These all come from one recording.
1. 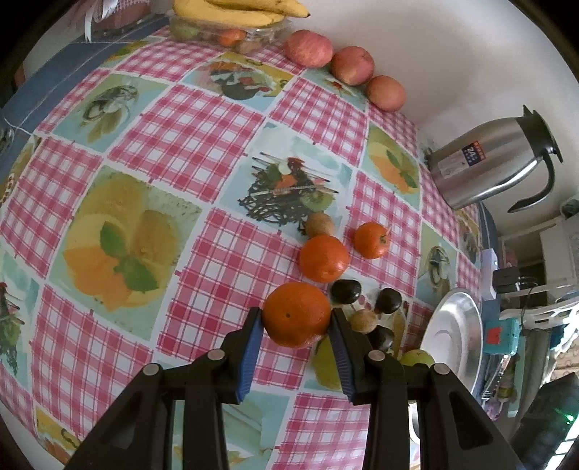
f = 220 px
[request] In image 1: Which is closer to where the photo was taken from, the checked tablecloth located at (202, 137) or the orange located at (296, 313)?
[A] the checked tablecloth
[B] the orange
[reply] [B] the orange
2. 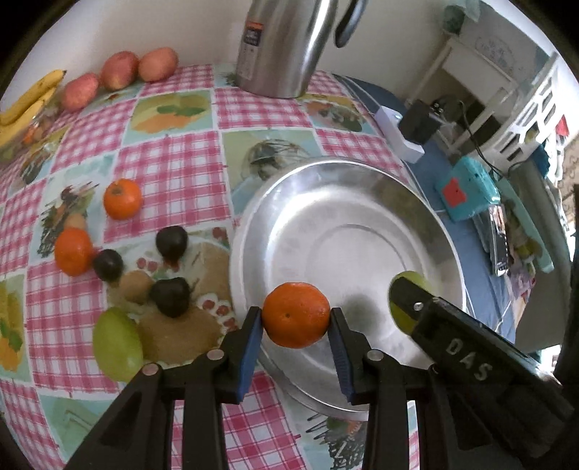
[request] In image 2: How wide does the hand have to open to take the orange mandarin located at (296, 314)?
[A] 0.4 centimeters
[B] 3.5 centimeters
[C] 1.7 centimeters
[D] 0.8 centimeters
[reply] [B] 3.5 centimeters
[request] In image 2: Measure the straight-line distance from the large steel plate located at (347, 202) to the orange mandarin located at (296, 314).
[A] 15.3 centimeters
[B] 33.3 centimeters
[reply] [A] 15.3 centimeters
